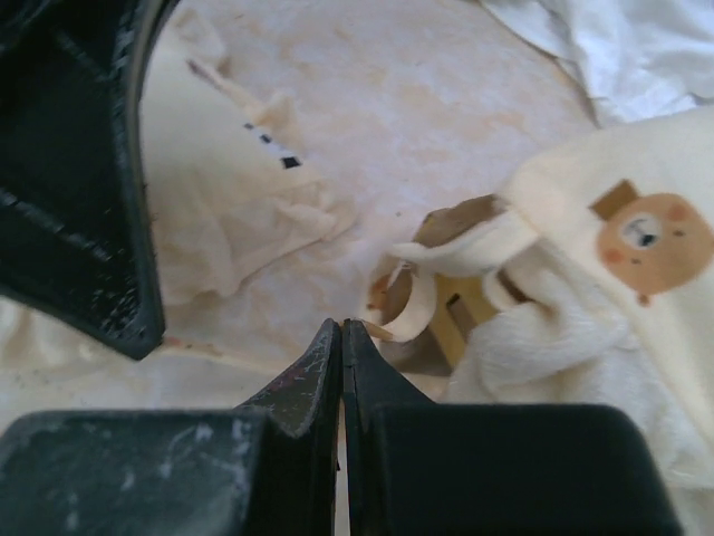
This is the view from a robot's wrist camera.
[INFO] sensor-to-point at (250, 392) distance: 21cm
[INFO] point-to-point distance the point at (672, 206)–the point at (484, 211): 5cm
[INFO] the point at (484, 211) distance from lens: 14cm
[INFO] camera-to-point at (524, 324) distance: 11cm
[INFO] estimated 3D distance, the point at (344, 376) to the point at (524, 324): 5cm
